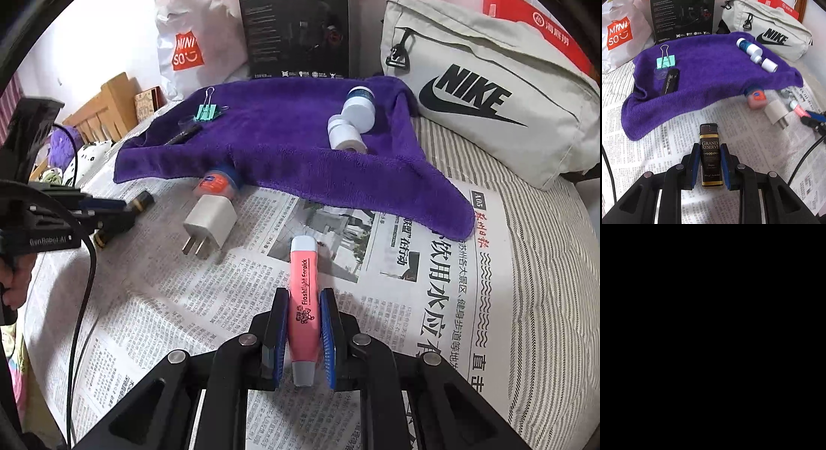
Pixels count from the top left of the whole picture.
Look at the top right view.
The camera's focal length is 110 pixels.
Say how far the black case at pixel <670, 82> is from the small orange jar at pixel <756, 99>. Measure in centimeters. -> 13.9 centimeters
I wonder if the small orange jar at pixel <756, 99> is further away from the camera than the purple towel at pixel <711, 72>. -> No
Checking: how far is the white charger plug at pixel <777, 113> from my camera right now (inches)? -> 5.4 inches
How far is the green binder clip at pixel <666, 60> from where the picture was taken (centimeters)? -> 19.1 centimeters
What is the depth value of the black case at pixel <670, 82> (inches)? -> 6.3 inches
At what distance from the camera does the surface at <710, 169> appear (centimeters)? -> 10.1 centimeters
